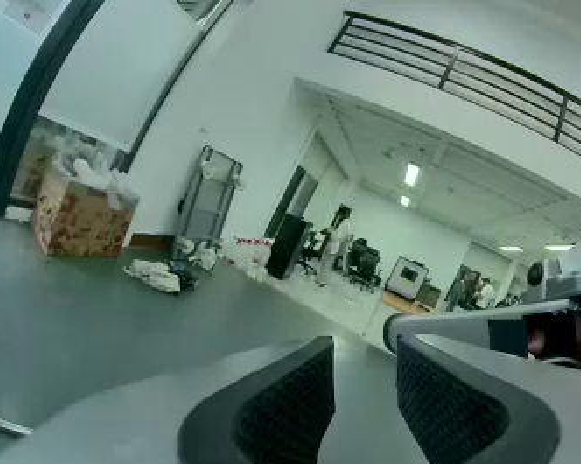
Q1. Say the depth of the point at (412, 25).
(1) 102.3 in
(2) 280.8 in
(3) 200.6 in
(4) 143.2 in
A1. (1)

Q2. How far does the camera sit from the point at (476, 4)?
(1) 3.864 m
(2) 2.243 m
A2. (2)

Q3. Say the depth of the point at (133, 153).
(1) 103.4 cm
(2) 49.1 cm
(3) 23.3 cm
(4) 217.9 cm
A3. (4)

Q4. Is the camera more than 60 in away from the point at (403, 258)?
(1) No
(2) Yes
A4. (2)

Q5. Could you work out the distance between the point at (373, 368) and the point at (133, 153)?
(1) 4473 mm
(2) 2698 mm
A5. (2)

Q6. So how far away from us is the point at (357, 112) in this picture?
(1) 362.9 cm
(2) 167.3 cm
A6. (1)

